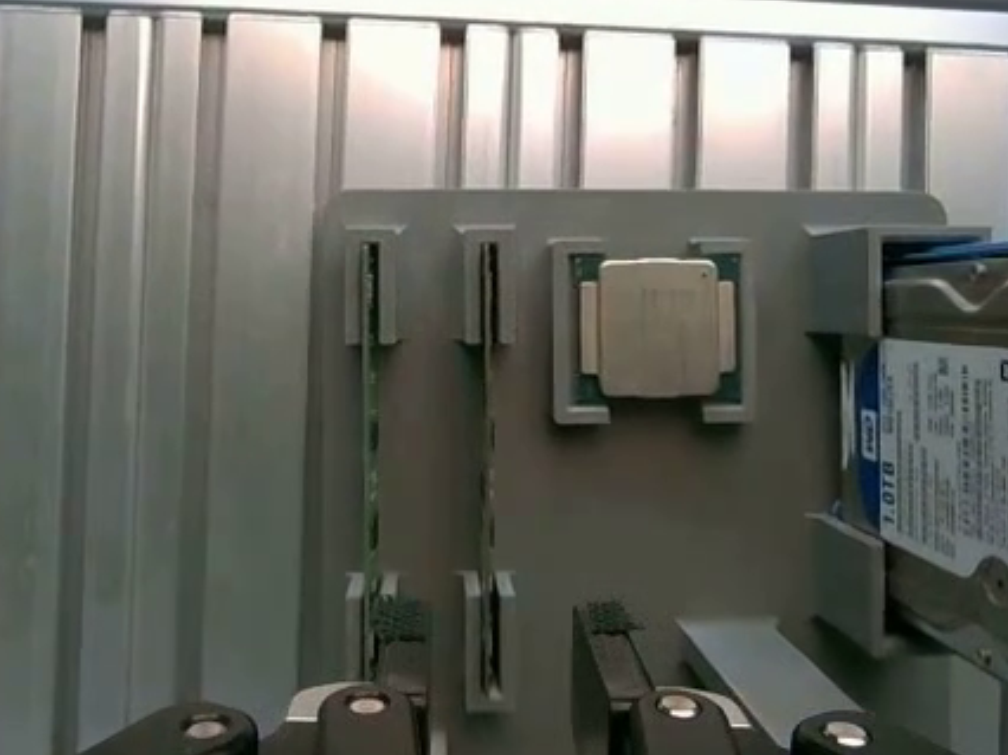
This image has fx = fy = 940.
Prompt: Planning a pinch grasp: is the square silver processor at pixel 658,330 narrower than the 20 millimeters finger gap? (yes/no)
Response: No.

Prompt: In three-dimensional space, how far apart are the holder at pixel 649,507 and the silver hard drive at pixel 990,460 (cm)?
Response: roughly 10.9 centimeters

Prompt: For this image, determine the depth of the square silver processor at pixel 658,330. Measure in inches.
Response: Looks like 11.5 inches.

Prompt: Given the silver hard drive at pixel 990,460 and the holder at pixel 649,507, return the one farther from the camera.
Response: The holder is further.

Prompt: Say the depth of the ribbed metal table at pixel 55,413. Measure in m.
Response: The depth is 0.304 meters.

